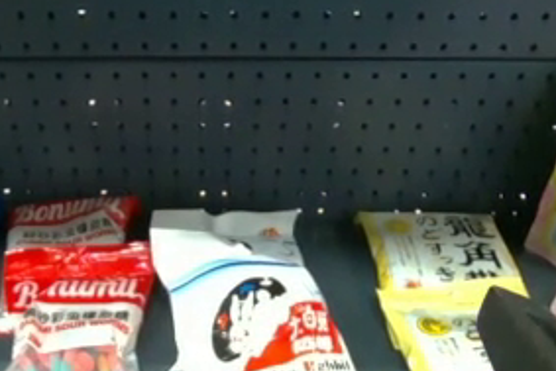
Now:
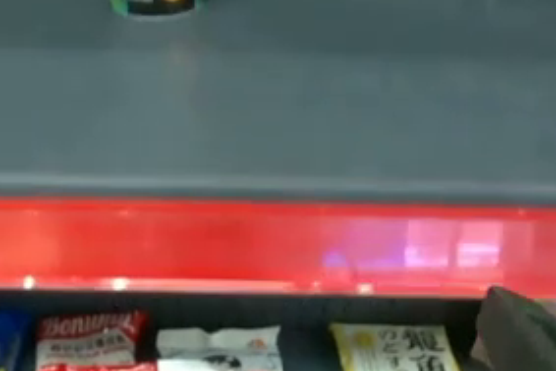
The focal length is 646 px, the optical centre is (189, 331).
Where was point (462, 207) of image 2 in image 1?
out of view
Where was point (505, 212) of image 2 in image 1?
out of view
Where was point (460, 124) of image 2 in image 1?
out of view
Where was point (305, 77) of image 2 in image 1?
out of view
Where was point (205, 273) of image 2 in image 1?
out of view
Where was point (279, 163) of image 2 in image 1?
out of view
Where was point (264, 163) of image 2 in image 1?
out of view
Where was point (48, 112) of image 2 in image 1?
out of view
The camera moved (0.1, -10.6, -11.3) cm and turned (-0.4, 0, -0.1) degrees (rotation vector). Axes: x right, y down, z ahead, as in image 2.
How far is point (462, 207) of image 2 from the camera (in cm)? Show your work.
Same point in image 1: out of view, so can't triangulate
Estimated depth ~ 26.6 cm
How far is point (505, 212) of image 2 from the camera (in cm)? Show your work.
Same point in image 1: out of view, so can't triangulate
Estimated depth ~ 26.5 cm
